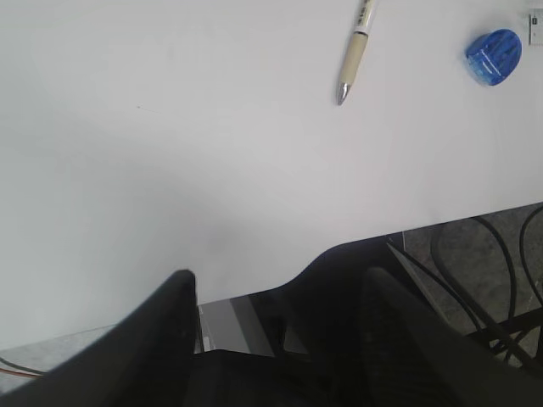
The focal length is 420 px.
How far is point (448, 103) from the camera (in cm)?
34.7
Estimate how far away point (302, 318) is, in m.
0.622
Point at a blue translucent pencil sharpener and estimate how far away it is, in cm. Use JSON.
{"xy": [495, 54], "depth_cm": 33.5}
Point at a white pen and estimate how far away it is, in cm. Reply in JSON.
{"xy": [359, 40], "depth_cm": 31.5}
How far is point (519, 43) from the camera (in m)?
0.337
